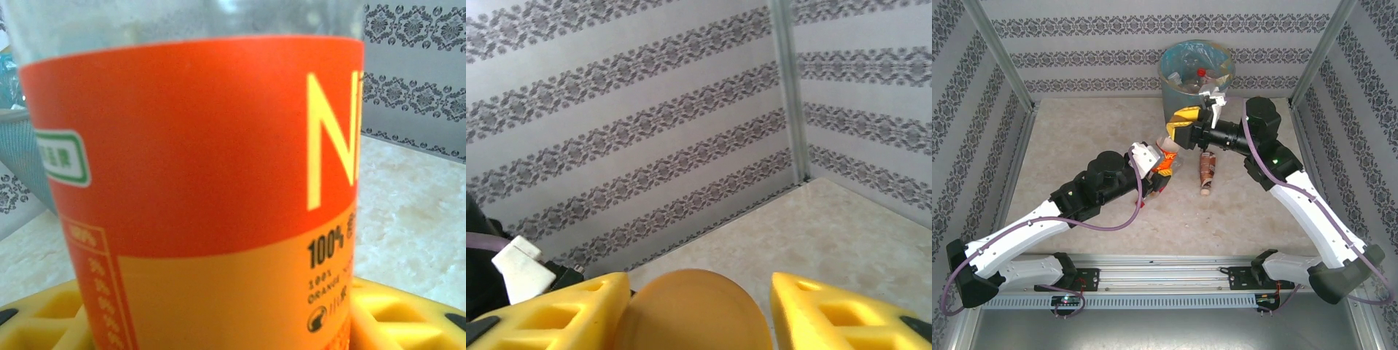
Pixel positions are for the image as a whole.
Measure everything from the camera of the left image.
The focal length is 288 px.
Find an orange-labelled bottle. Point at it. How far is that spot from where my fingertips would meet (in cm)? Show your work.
Where the fingertips would meet: at (230, 282), depth ≈ 9.4 cm
Orange-labelled bottle: at (204, 182), depth ≈ 4.3 cm
Ahead = object depth - fingertip depth = 4.3 - 9.4 = -5.1 cm
Right of the fingertips ≈ -0.4 cm
Down from the fingertips ≈ -3.3 cm
Distance = √(ahead² + right² + down²) = √((-5.1)² + (-0.4)² + (-3.3)²) = 6.1 cm
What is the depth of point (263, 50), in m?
0.04
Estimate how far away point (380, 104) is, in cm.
64.3
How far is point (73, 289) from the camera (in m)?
0.07
